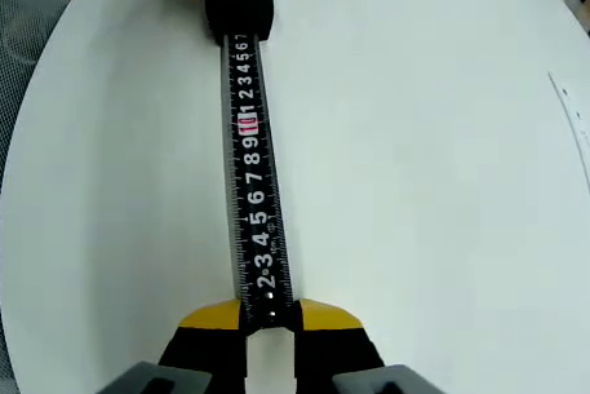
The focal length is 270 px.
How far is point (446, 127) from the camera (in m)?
0.16
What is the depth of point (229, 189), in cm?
13.5
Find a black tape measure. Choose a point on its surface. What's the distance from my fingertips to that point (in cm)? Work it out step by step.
Where the fingertips would meet: pixel (281, 298), depth ≈ 12.5 cm
Black tape measure: pixel (257, 222), depth ≈ 12.6 cm
Ahead = object depth - fingertip depth = 12.6 - 12.5 = 0.1 cm
Right of the fingertips ≈ -1.2 cm
Down from the fingertips ≈ -3.9 cm
Distance = √(ahead² + right² + down²) = √(0.1² + (-1.2)² + (-3.9)²) = 4.1 cm
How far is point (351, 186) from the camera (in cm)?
14.3
